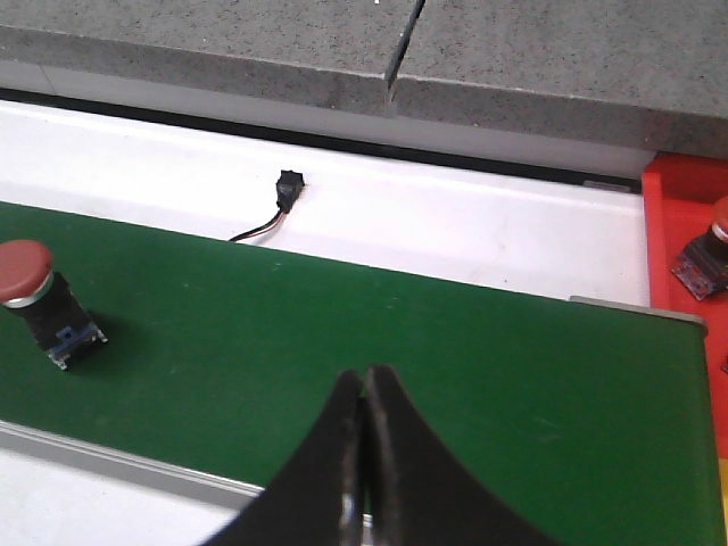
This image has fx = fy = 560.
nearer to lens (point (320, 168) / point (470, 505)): point (470, 505)
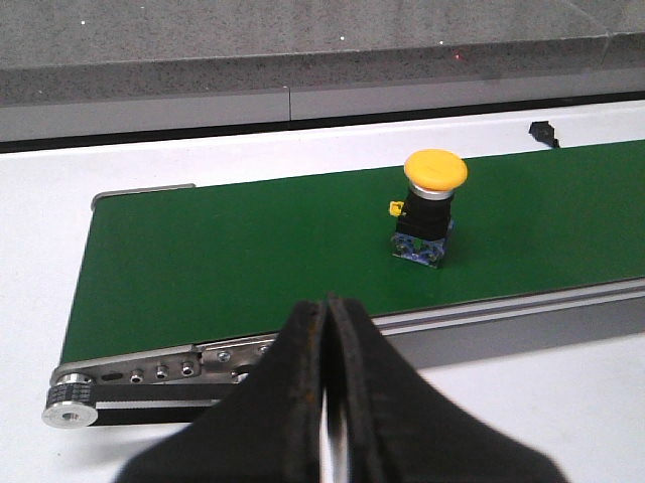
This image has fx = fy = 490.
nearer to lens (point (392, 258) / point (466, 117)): point (392, 258)
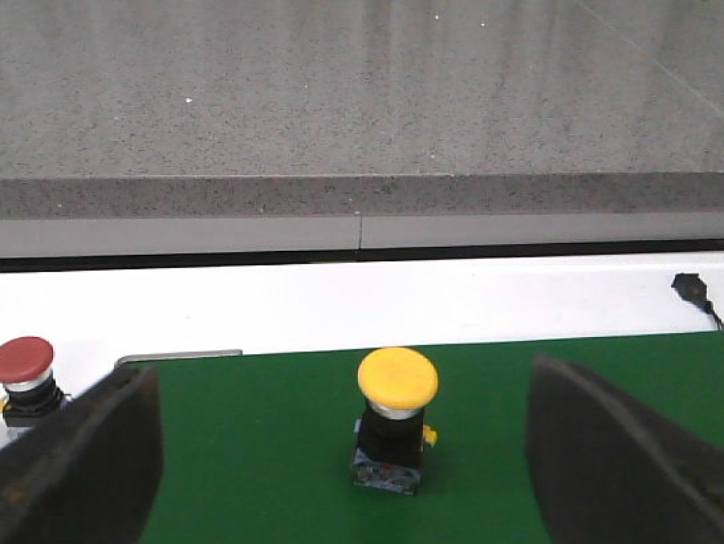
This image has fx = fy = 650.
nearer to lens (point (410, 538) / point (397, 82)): point (410, 538)
